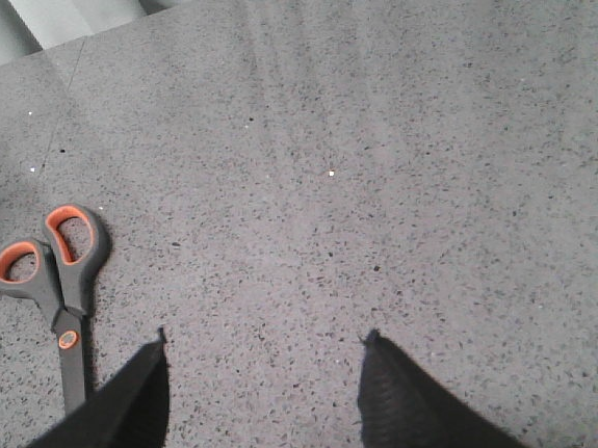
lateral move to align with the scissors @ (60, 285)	5.0 inches left
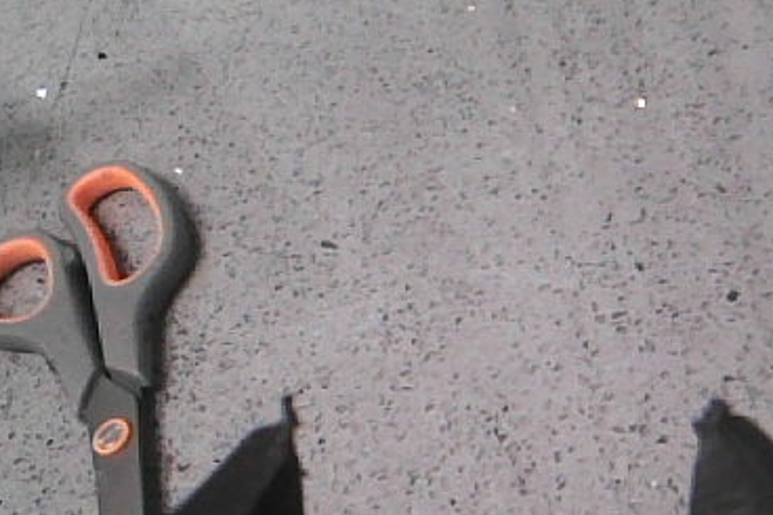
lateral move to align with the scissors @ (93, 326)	4.9 inches left
